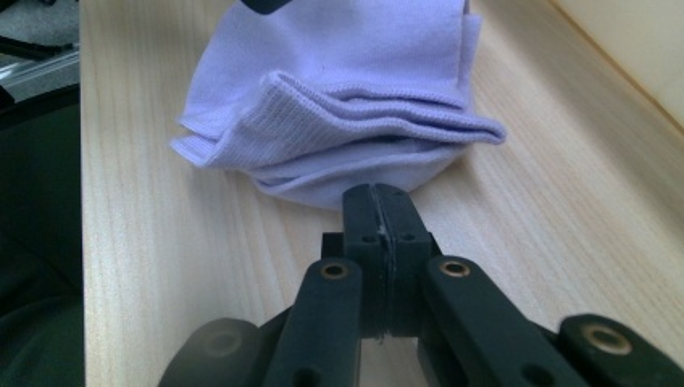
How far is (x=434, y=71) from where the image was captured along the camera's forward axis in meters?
0.102

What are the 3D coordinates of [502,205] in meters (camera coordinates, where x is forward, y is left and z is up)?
(0.114, -0.053, -0.004)

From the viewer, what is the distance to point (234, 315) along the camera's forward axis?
4.24 inches

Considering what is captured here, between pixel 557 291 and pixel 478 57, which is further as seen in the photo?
pixel 478 57

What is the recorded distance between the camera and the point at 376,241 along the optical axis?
0.072 metres

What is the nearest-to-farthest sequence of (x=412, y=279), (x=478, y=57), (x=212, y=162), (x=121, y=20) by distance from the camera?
(x=412, y=279) < (x=212, y=162) < (x=478, y=57) < (x=121, y=20)

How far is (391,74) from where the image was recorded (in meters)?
0.119

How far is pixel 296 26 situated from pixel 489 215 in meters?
0.087

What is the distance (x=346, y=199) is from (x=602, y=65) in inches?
4.71

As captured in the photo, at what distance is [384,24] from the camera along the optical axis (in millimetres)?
116

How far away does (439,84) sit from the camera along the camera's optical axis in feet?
0.335

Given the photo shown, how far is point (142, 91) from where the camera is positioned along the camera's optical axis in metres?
0.153

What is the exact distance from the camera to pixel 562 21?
0.146 m

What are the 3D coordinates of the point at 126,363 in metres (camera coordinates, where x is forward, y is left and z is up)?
(0.104, 0.064, -0.051)

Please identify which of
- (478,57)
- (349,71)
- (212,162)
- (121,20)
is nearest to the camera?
(212,162)

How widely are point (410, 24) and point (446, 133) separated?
0.037 meters

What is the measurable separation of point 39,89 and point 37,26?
1.025 ft

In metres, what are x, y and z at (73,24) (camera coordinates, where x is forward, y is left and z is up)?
(1.150, 0.885, 0.556)

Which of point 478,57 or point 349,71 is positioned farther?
point 478,57

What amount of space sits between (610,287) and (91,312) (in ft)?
0.521

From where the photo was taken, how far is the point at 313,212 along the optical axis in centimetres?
12.0

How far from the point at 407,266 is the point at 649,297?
0.079m
